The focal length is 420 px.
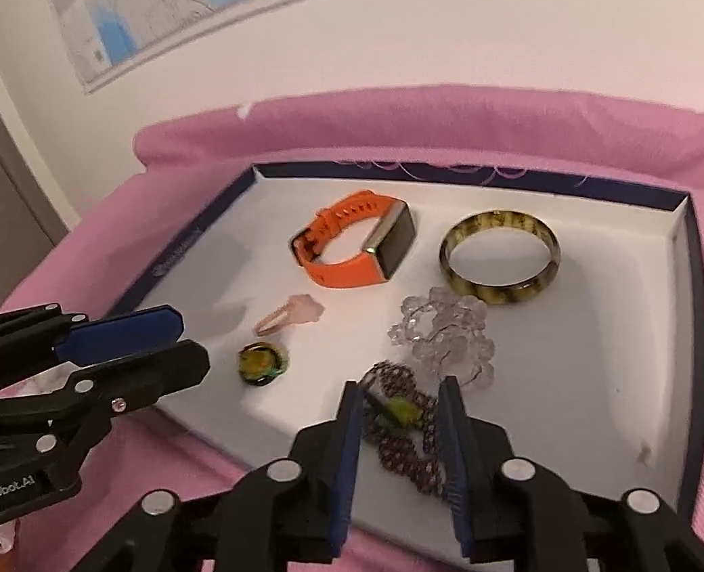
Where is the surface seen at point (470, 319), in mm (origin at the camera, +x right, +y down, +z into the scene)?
(49, 14, 166)

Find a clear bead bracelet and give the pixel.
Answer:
(445, 334)

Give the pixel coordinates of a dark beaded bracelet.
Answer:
(401,432)

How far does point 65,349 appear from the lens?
14.5 centimetres

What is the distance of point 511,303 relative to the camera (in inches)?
7.06

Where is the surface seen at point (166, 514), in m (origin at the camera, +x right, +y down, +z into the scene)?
(-0.036, 0.042, 0.064)

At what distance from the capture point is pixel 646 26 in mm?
172

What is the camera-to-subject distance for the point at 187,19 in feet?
1.209

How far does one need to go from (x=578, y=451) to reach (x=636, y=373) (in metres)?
0.043

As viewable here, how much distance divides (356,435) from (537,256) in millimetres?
143

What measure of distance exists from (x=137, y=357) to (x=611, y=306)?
0.642ft

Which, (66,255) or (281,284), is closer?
(281,284)

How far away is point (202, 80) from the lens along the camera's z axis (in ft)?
1.409

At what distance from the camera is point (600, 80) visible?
21.7 centimetres

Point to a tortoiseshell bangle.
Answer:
(499,290)

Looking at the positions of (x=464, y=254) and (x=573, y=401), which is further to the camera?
(x=464, y=254)

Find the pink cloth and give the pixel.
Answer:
(530, 148)

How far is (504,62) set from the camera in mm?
249

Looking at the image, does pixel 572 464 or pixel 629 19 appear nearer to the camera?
pixel 572 464

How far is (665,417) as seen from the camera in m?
0.119

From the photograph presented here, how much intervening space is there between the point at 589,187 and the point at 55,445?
0.247m
